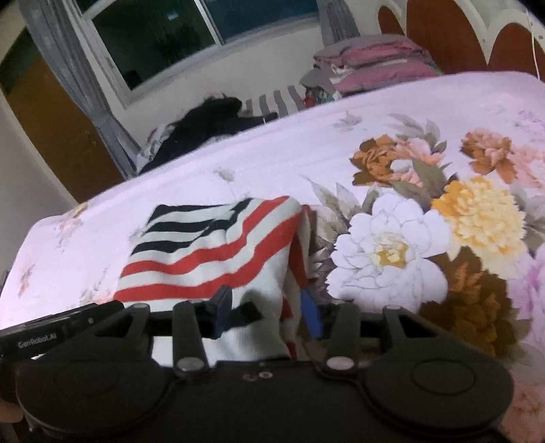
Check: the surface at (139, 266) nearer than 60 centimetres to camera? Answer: Yes
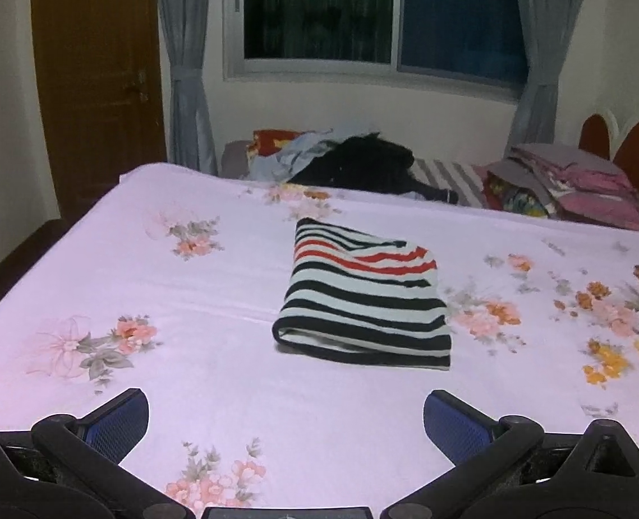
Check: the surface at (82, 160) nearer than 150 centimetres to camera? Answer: No
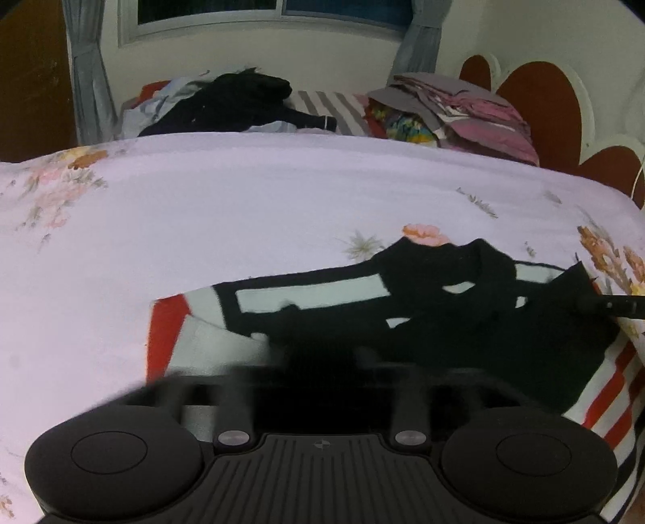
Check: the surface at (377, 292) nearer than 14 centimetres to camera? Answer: No
